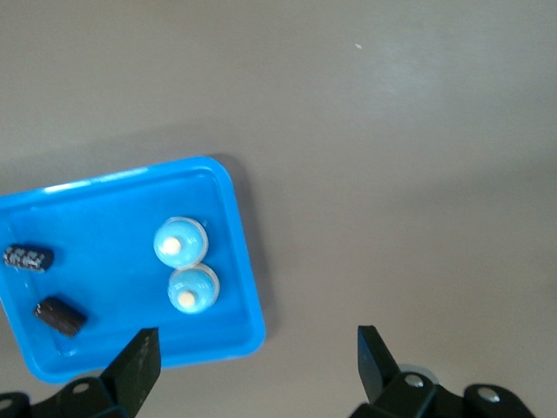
Q1. Judge whether point <442, 296> lies more than 1000 millimeters away from the camera.
A1. Nope

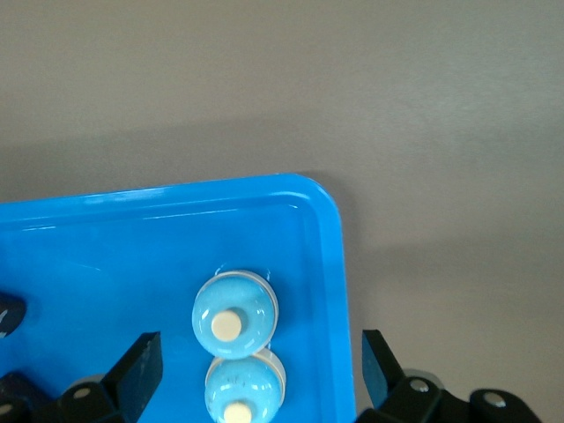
Q2. Judge whether point <362, 408> lies more than 400 millimeters away from the camera.
A2. Nope

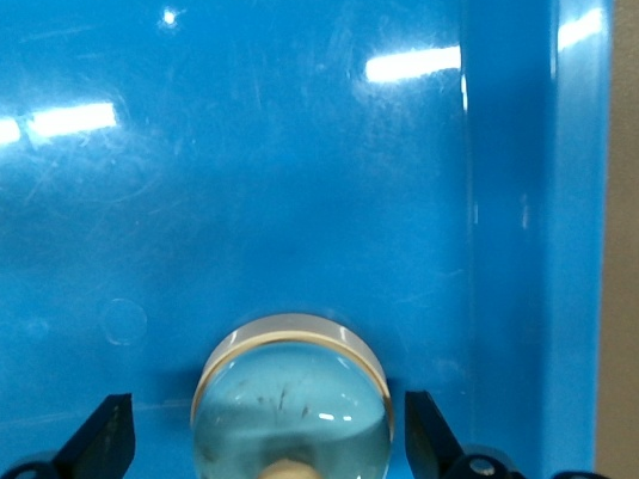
Q3. Judge whether point <289, 124> lies more than 70 millimeters away from the camera.
A3. Yep

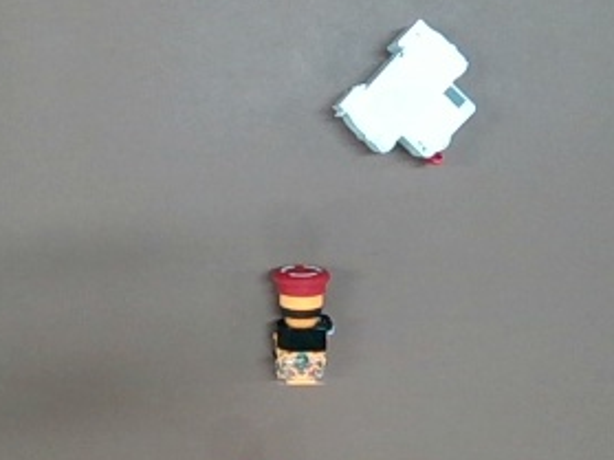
Q4. Judge whether point <86, 333> lies more than 1000 millimeters away from the camera.
A4. Nope

